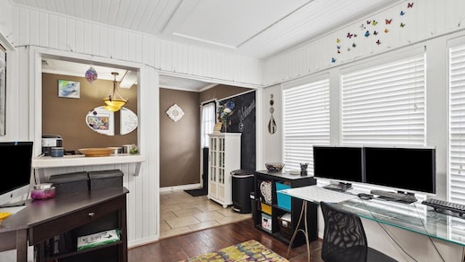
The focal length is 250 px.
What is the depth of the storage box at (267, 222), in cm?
354.9
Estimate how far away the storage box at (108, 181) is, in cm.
263.9
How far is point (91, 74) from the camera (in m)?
2.927
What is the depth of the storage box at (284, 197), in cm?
330.9
